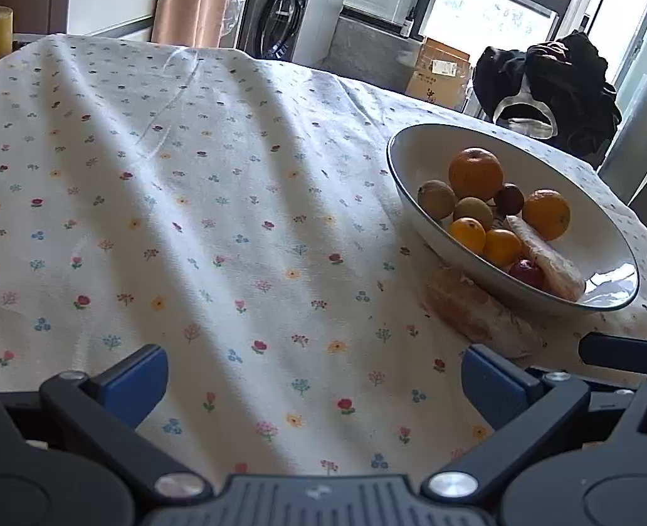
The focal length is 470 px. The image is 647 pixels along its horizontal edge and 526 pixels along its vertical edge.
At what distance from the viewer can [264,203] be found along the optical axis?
0.282 m

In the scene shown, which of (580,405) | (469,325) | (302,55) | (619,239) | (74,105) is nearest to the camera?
(580,405)

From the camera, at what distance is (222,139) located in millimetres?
325

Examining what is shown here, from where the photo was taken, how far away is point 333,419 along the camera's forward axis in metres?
0.185

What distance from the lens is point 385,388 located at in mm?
205

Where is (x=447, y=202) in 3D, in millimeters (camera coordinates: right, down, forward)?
(83, -40, 301)

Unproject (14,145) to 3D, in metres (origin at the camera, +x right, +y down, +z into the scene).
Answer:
(-0.204, -0.075, 0.252)

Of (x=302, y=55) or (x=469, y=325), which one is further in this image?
(x=302, y=55)

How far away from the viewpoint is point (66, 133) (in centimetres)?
27.1

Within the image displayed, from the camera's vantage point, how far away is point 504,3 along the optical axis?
2304 mm

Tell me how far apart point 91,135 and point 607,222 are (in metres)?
0.392

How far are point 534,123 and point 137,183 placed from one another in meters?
1.165

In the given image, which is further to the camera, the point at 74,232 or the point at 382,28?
the point at 382,28

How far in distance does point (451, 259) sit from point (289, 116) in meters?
0.184

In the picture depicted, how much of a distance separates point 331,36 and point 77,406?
2.865 meters

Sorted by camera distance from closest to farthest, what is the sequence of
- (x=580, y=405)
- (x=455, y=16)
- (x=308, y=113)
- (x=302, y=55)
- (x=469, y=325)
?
(x=580, y=405) < (x=469, y=325) < (x=308, y=113) < (x=302, y=55) < (x=455, y=16)

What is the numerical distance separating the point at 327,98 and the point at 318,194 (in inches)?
7.52

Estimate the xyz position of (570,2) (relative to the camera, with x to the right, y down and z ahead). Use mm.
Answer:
(1425, -1460, 2081)

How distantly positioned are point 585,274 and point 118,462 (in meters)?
0.335

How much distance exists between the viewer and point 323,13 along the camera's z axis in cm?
226.2

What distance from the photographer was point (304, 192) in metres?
0.291

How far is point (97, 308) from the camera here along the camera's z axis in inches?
7.42

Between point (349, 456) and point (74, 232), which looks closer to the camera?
point (349, 456)
